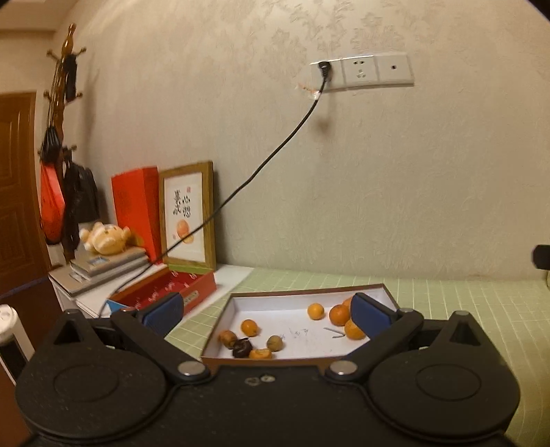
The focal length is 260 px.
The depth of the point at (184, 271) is 69.7 cm.
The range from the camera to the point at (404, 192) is 57.9 cm.
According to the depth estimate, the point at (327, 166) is 65.0 cm from the camera.
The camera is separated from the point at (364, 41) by 51.7 cm.
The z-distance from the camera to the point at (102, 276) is 71.9 cm.
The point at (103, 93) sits 102.9 cm from the camera.
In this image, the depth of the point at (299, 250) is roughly 74.0 cm.
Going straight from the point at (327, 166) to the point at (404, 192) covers 20.8 cm.
